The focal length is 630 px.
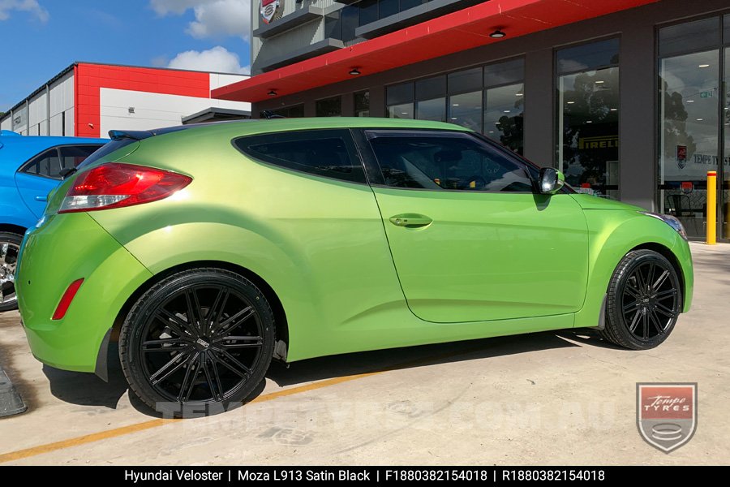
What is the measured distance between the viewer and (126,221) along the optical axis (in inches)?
113

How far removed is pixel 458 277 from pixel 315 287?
0.85 m

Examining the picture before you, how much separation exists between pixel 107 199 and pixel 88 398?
116cm

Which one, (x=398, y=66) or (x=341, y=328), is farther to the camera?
(x=398, y=66)

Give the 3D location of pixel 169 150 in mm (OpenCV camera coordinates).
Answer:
(-971, -460, 3104)

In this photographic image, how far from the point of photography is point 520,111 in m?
15.4

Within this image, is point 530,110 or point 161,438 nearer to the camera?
point 161,438

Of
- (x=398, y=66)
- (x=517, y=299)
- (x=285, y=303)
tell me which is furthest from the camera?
(x=398, y=66)

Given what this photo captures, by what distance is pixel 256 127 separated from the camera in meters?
3.36

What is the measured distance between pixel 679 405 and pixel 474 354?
131cm

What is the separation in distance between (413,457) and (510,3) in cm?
1225

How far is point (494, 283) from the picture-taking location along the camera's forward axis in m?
3.66

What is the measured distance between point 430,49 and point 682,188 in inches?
282

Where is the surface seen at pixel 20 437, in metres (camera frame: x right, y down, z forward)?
(-1.54, 0.87, 2.81)

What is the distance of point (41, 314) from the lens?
117 inches

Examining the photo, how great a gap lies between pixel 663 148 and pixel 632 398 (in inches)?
428

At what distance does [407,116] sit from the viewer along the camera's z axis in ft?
61.5

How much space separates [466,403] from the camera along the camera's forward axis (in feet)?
10.5

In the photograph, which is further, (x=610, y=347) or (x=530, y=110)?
(x=530, y=110)

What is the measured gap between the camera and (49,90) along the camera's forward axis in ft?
155

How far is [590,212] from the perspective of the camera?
402 cm

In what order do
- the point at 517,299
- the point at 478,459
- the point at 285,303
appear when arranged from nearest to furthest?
the point at 478,459 → the point at 285,303 → the point at 517,299

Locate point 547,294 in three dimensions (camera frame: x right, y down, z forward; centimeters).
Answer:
(112, 31, 384)
